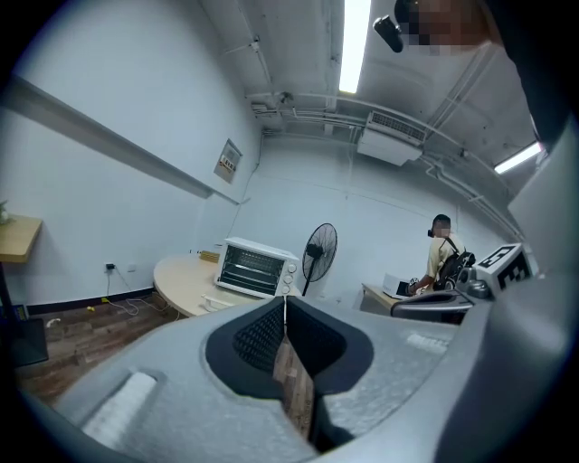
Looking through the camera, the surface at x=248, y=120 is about 74.9 in away.
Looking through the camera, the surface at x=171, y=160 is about 39.9 in away.
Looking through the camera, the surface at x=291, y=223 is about 89.6 in away.
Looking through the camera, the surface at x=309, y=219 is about 88.3 in away.
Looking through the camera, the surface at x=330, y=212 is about 86.7 in away.
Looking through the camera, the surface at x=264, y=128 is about 94.9 in away.
